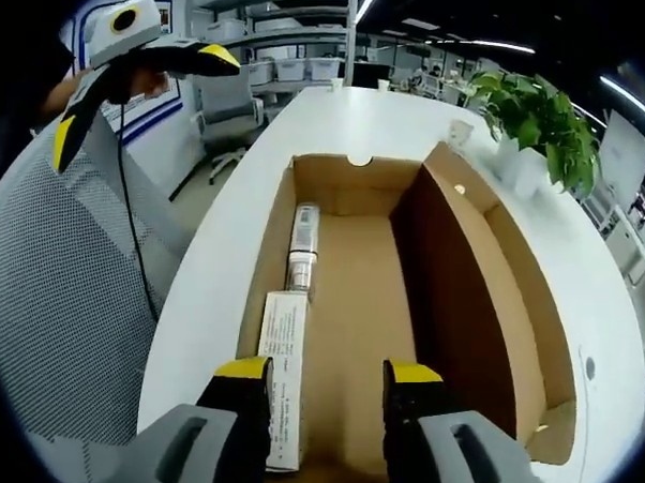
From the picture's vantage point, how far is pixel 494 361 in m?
0.097

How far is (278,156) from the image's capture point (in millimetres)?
430

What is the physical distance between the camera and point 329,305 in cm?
21.0

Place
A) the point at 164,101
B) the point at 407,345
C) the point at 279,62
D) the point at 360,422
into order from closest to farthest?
the point at 360,422, the point at 407,345, the point at 164,101, the point at 279,62

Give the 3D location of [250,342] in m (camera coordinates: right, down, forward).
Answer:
(-0.043, 0.058, 0.118)

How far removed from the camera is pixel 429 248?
21.1 centimetres

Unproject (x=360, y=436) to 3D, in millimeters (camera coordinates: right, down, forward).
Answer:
(29, 152, 126)

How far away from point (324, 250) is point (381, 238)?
0.074 m

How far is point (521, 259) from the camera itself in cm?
20.9

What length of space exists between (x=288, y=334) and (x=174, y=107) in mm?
2152

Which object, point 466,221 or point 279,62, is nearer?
point 466,221

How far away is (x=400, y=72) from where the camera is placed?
14.430ft

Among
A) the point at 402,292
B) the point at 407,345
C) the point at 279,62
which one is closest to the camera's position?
the point at 407,345

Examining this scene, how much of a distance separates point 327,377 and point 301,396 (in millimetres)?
58

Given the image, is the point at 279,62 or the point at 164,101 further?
the point at 279,62

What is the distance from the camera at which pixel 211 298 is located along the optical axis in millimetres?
216

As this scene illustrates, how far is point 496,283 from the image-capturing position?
136mm

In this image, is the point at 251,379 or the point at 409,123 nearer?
the point at 251,379

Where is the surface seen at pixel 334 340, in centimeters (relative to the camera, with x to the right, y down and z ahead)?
(1.1, 8.7, 18.6)

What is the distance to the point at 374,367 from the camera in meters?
0.168

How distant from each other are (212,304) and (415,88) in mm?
6324

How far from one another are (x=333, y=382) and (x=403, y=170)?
233mm

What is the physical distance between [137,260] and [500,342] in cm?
35.3
